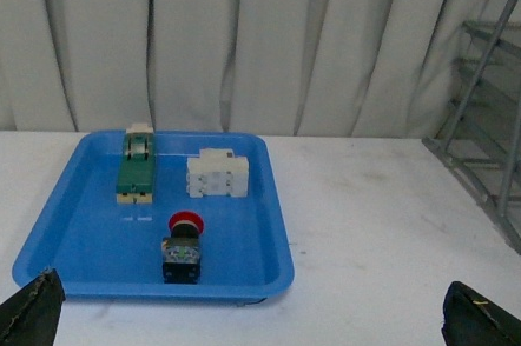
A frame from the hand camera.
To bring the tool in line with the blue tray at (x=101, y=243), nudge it left.
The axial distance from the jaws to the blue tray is 33.4 cm.
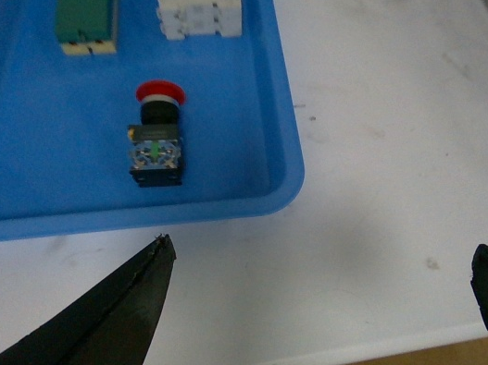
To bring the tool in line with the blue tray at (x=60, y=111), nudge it left.
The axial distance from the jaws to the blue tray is 21.3 cm.
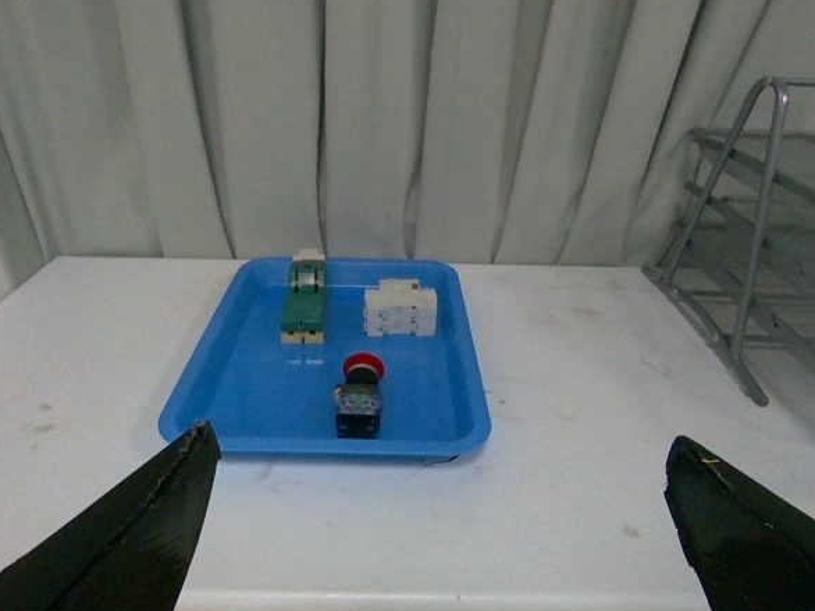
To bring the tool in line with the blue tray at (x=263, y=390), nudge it left.
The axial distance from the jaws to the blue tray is 33.5 cm.
